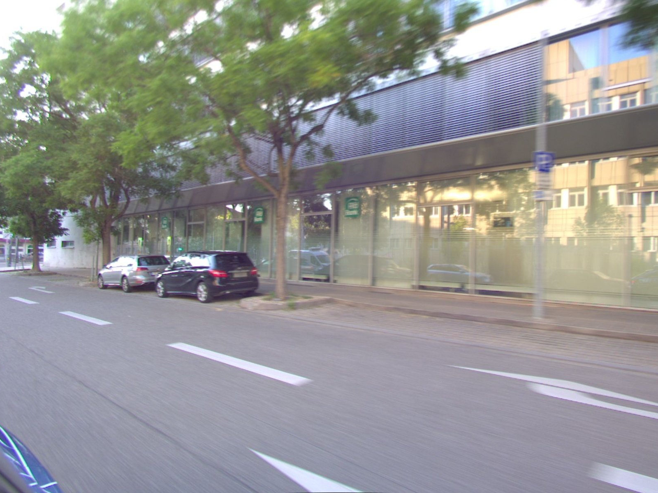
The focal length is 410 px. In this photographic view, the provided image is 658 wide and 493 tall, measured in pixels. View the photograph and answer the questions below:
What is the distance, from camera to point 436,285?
1275 centimetres

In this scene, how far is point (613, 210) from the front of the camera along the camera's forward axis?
9.59 meters

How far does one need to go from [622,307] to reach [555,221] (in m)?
2.51

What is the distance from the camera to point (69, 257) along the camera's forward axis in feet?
112

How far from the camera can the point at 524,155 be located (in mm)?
10329

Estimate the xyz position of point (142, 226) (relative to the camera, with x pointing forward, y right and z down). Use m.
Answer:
(30.48, -13.66, -1.45)

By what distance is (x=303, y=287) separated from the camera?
1572cm

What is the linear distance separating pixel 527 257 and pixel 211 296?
8.88 m

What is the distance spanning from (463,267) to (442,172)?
2.82m

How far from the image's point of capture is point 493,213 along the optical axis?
16.8 metres

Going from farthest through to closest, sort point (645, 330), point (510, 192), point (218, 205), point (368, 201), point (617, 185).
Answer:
point (218, 205), point (368, 201), point (510, 192), point (617, 185), point (645, 330)

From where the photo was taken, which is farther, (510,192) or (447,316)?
(510,192)

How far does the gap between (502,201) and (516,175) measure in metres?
4.68

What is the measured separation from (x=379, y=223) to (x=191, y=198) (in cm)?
1052

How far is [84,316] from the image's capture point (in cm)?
1010

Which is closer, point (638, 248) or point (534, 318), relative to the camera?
point (534, 318)

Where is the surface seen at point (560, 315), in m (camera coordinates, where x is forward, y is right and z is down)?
(8.65, 4.96, 1.43)

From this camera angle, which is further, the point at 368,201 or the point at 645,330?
the point at 368,201

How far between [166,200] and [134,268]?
6.63 meters

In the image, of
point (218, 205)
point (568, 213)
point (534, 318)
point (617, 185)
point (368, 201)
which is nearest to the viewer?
point (534, 318)

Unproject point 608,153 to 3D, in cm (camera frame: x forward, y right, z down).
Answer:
(948, 658, -214)

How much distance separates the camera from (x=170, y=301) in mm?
13360

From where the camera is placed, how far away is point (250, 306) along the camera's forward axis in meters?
10.6
